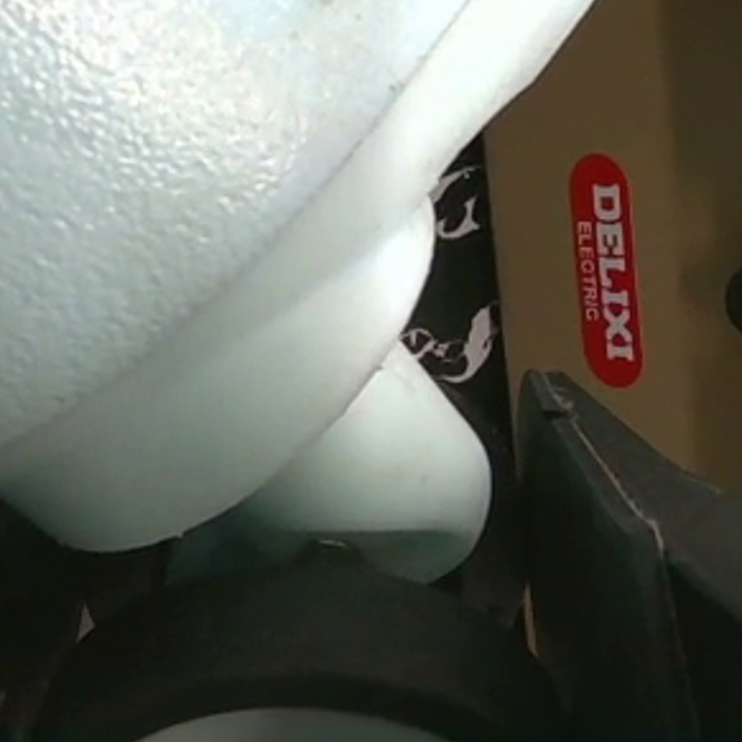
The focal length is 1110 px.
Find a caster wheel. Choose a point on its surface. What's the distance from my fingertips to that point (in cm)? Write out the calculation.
Where the fingertips would meet: pixel (313, 397), depth ≈ 14.9 cm
Caster wheel: pixel (299, 715), depth ≈ 9.4 cm
Forward = object depth − fingertip depth = 9.4 − 14.9 = -5.5 cm
Right of the fingertips ≈ 0.2 cm
Down from the fingertips ≈ 2.1 cm
Distance = √(forward² + right² + down²) = √((-5.5)² + 0.2² + 2.1²) = 5.9 cm
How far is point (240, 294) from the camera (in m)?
0.084
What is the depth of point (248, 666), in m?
0.094
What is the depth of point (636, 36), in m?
0.341
